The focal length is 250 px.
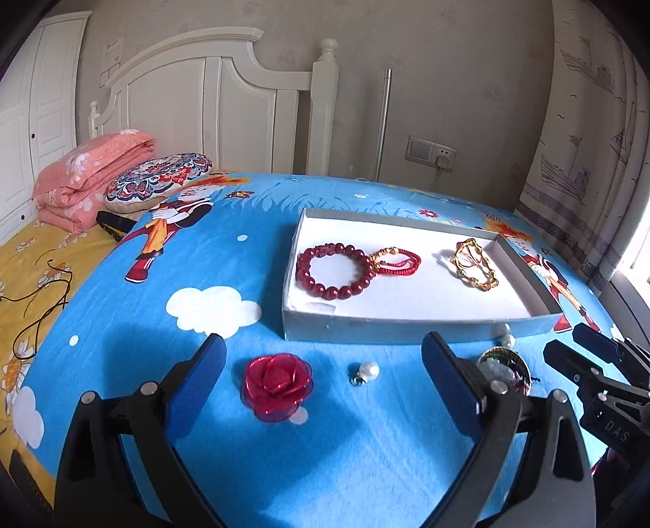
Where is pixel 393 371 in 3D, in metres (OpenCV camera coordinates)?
(0.050, 0.074, 0.164)

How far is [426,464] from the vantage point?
10.7 centimetres

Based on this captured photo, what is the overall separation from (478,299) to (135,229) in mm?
453

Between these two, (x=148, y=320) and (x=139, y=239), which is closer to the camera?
(x=148, y=320)

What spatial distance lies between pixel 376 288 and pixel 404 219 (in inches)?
4.68

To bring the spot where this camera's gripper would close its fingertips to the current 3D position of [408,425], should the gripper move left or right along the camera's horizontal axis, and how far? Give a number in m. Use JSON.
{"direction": "right", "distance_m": 0.054}

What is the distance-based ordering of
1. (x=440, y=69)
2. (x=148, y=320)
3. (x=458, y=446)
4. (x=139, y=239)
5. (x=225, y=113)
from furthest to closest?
(x=225, y=113), (x=440, y=69), (x=139, y=239), (x=148, y=320), (x=458, y=446)

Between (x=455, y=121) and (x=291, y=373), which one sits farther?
(x=455, y=121)

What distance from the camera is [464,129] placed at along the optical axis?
0.66 metres

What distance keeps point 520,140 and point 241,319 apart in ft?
3.31

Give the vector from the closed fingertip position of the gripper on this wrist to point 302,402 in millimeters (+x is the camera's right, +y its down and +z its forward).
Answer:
(-14, 50, 11)

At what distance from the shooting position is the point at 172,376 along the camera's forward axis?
7.1cm

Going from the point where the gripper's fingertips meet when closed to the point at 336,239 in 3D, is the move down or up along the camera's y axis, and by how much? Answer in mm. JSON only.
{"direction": "up", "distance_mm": 68}

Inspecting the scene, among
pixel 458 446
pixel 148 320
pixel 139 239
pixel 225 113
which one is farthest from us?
pixel 225 113

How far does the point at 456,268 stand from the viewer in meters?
0.26

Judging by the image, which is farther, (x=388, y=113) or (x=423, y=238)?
(x=388, y=113)

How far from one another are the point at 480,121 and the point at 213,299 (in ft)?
3.03

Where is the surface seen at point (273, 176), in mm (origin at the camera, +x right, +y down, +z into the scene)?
(-100, -179, 464)

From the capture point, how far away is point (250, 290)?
0.22m

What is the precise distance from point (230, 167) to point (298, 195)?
0.63 meters

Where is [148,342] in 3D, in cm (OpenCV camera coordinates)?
(-14.0, 6.0, 15.7)

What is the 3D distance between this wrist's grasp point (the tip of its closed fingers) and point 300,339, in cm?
5.3

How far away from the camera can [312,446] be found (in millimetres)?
118

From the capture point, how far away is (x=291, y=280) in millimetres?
197

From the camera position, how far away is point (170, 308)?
189mm

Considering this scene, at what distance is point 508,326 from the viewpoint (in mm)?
175

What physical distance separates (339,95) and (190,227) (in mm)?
696
